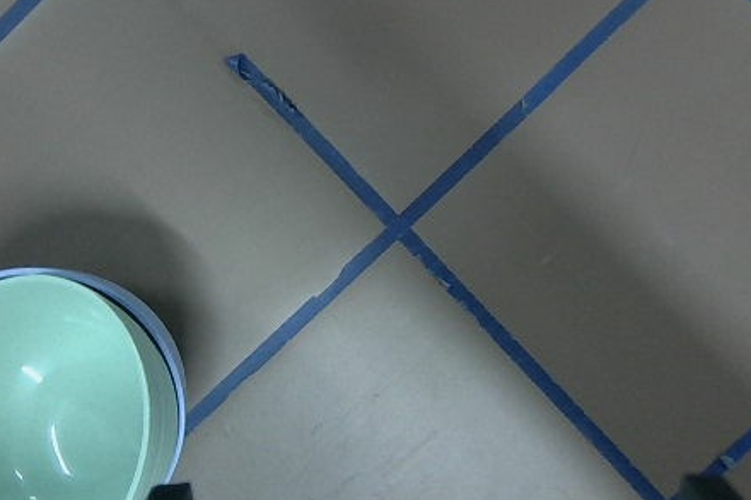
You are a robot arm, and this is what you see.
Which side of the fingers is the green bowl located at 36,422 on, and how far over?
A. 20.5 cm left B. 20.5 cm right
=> A.
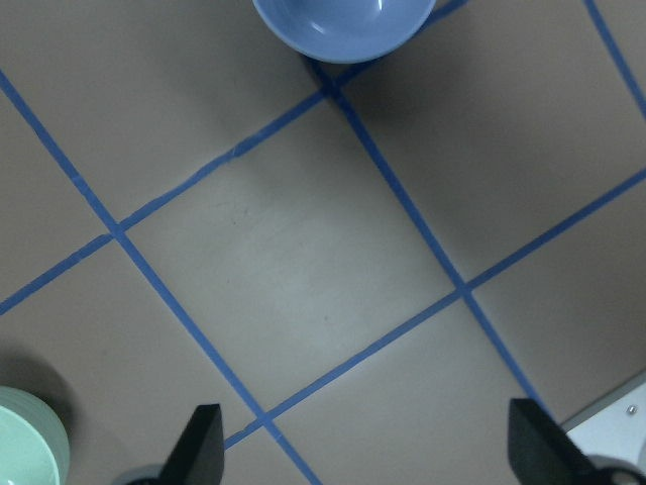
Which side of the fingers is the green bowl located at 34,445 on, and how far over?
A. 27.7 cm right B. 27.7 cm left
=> B.
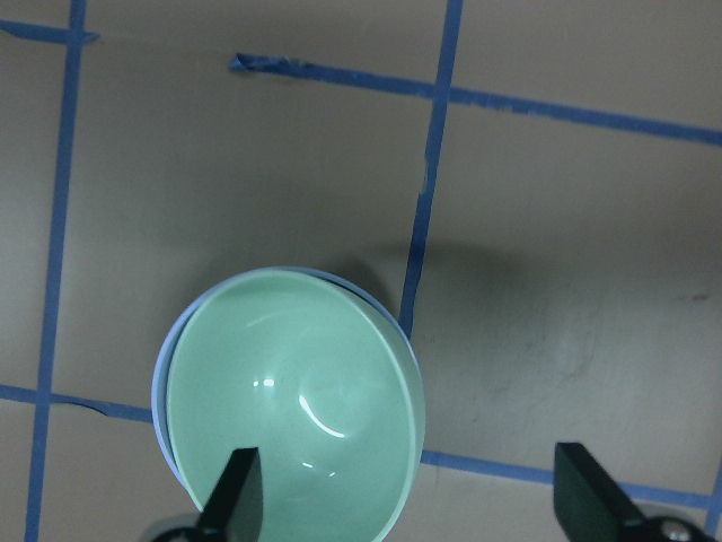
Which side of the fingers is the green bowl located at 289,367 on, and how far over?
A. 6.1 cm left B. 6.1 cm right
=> A.
